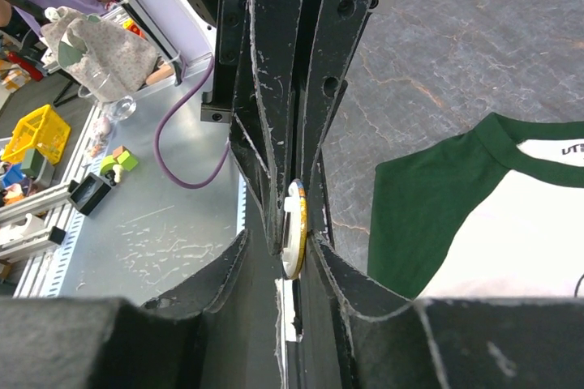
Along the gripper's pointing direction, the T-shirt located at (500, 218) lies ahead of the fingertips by 11.7 centimeters.
